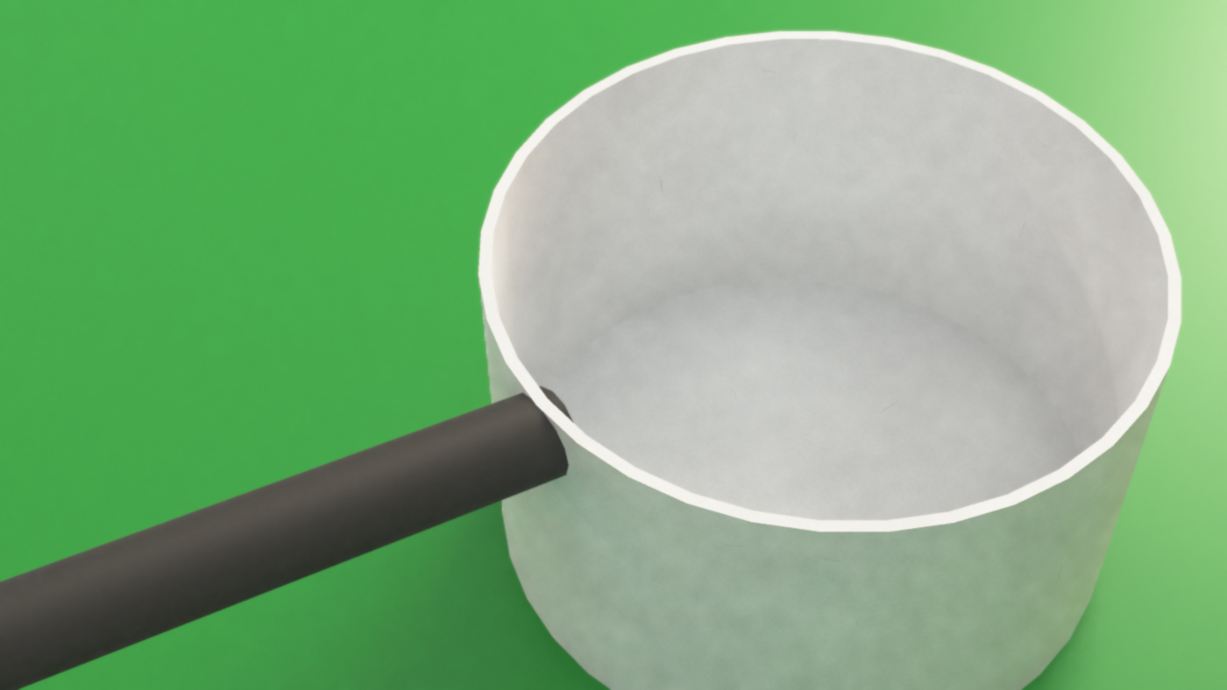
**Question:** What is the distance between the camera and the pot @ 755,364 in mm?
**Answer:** 616 millimeters.

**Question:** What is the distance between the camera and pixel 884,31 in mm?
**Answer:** 724 millimeters.

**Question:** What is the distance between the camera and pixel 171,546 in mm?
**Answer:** 437 millimeters.

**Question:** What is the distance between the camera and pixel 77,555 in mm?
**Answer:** 434 millimeters.

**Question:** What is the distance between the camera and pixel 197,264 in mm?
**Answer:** 648 millimeters.

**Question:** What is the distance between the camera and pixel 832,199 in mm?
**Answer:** 614 millimeters.

